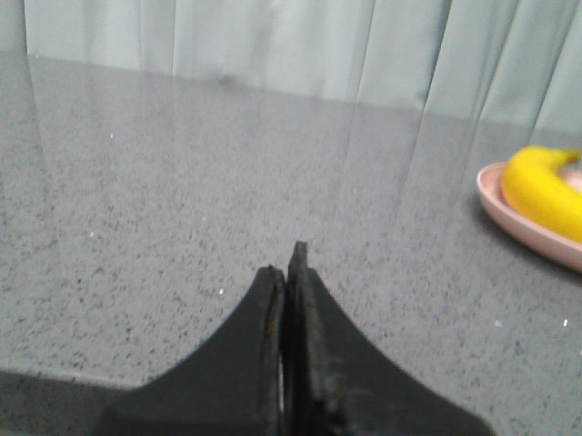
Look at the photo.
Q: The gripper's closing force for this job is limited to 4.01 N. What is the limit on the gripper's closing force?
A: 4.01 N
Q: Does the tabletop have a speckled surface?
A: Yes, the grey tabletop is covered in small speckles.
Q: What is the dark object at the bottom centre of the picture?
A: It looks like the black fingers of the robot's gripper.
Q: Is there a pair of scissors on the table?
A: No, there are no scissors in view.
Q: The spot at pixel 3,374 or the spot at pixel 299,82: which one is farther away from the camera?
A: the spot at pixel 299,82
Q: The spot at pixel 75,154 nearer to the lens than the banana at pixel 546,195?
A: no
Q: How far does the banana at pixel 546,195 sit from the spot at pixel 307,213?
A: about 184 millimeters
Q: I want to know how far the spot at pixel 91,272 is from the spot at pixel 75,154.
A: about 194 millimeters
